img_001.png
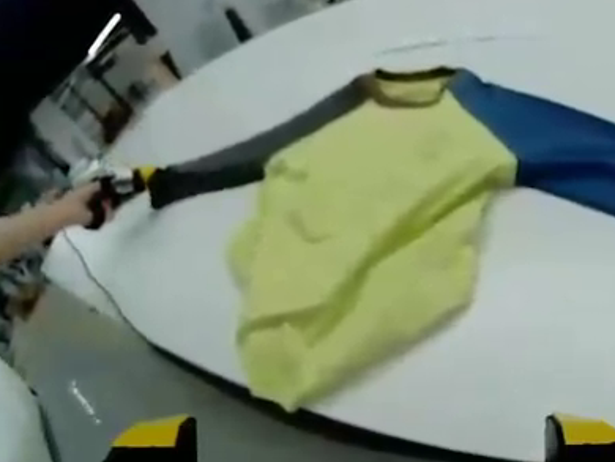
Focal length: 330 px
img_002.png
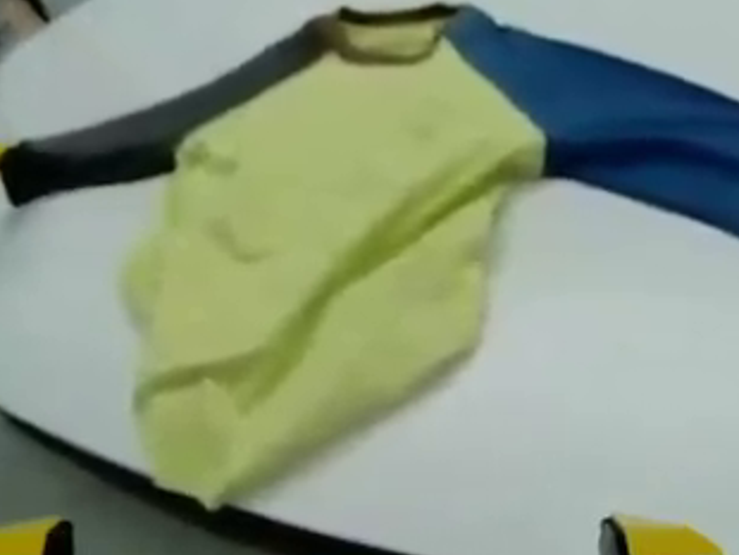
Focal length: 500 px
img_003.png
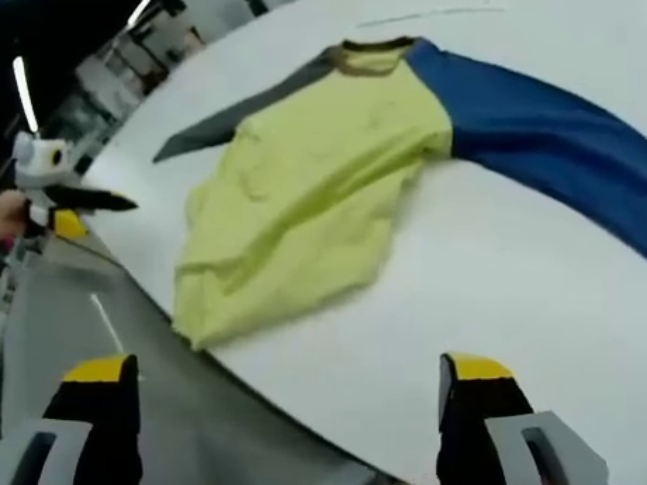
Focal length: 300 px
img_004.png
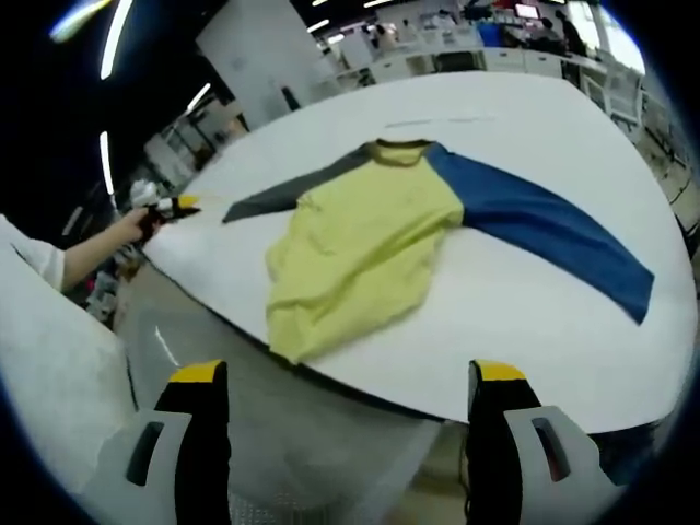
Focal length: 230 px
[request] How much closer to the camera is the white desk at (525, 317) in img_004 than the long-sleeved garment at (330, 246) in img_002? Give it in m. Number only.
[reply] 0.113
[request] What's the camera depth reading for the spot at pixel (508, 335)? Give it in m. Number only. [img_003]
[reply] 0.140
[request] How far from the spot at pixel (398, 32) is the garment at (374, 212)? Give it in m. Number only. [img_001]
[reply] 0.501
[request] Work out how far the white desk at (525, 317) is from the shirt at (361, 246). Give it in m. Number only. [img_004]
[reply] 0.217
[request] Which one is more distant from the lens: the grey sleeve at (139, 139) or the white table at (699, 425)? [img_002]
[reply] grey sleeve
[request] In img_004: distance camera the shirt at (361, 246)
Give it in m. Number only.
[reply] 0.303
